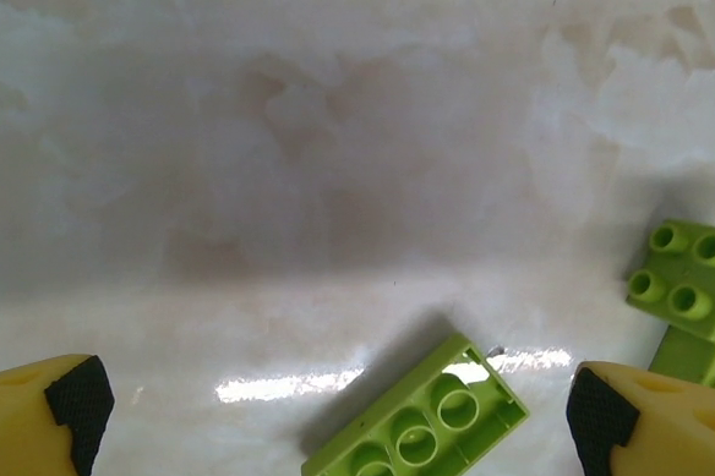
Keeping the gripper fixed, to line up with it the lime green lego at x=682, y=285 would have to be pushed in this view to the left.
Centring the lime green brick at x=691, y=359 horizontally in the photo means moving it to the left.
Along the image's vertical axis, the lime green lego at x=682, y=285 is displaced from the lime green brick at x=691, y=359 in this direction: up.
